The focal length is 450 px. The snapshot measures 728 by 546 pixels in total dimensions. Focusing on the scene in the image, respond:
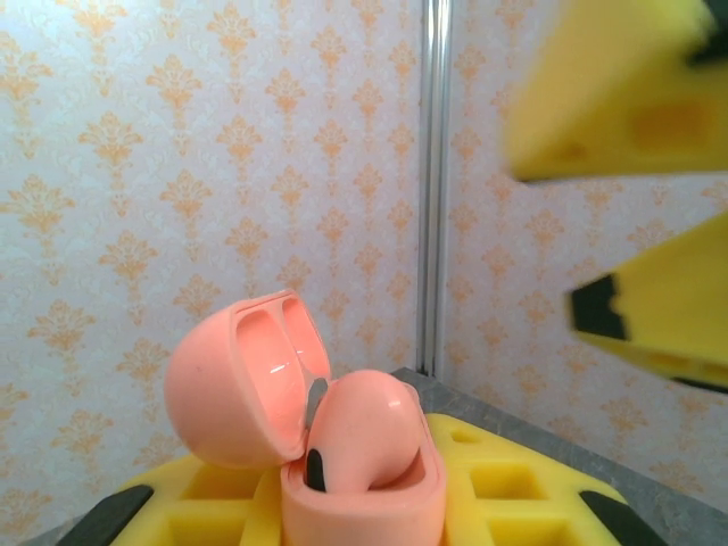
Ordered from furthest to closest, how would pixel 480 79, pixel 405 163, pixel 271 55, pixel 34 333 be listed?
pixel 405 163
pixel 480 79
pixel 271 55
pixel 34 333

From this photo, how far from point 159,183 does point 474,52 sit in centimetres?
50.3

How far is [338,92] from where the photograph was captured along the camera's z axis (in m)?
0.630

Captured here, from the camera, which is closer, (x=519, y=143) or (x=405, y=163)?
(x=519, y=143)

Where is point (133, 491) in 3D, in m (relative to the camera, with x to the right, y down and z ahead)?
(-0.032, 0.031, 0.063)

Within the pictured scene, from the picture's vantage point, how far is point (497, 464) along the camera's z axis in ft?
0.225

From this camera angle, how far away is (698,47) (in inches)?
2.09

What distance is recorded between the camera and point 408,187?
0.761m

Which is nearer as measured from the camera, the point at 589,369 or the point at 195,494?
the point at 195,494

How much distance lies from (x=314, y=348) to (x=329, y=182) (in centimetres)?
57.4

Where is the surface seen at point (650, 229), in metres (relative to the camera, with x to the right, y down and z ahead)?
(0.363, -0.056, 0.552)

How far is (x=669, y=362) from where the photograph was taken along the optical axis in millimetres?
127

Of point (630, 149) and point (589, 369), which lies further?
point (589, 369)

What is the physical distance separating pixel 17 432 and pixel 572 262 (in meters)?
0.697

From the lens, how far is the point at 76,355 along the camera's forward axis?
0.471m

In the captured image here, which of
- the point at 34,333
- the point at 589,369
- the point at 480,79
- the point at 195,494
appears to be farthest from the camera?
the point at 480,79

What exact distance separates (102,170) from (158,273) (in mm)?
125

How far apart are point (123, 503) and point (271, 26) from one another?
595 millimetres

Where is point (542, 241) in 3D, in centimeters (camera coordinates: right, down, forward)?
(27.1, -4.8, 66.0)

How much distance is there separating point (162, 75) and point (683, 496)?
755 mm

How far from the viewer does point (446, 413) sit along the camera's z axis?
68.7 cm

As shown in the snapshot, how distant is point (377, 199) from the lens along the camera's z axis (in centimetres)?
71.8

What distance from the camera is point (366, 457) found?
2.27 inches
